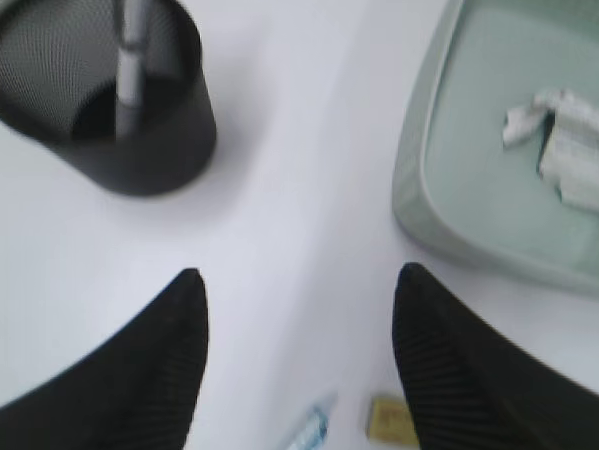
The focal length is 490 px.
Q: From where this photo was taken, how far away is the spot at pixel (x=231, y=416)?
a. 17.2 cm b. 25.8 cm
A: b
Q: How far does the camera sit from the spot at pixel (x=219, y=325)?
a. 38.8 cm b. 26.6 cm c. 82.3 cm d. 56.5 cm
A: b
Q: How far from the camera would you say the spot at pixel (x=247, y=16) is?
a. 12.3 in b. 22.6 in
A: a
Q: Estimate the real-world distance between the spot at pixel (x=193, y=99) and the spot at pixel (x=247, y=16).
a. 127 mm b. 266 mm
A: a
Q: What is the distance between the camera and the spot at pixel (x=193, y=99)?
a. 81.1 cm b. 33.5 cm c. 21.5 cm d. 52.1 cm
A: c
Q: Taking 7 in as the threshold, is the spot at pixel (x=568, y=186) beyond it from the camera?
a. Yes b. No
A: a
